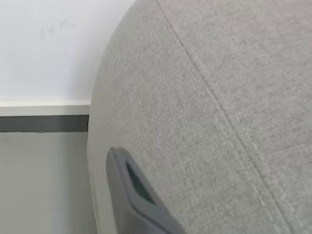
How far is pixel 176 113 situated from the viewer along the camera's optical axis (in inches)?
8.57

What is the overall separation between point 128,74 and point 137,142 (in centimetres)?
6.6

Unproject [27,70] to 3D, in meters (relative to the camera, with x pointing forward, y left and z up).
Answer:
(0.503, 0.197, 0.076)

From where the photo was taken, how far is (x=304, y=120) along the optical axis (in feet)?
0.602

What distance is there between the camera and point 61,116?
57.4 cm

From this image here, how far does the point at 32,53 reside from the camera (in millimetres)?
486

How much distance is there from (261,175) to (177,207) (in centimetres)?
4.3

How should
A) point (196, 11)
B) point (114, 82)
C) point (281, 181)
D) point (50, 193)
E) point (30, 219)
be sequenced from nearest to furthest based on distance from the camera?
point (281, 181), point (196, 11), point (114, 82), point (30, 219), point (50, 193)

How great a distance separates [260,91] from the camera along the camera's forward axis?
0.202 metres

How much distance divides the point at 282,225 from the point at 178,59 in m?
0.127

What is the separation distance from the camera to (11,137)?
563mm

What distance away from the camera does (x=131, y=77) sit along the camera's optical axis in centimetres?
27.1

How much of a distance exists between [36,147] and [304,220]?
48.7 centimetres

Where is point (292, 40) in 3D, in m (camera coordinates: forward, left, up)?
(0.226, -0.075, 0.043)

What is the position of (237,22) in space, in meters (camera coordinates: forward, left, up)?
(0.248, -0.050, 0.062)

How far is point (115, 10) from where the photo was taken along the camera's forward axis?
48.1cm

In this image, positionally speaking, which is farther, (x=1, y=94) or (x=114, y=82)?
(x=1, y=94)

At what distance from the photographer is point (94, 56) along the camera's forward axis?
520 mm

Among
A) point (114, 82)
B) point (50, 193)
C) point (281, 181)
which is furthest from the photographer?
point (50, 193)

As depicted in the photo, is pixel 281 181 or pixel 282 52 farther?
pixel 282 52

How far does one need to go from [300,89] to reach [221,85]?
3.7 centimetres

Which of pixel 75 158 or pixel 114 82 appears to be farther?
pixel 75 158

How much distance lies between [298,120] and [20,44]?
40.3 cm
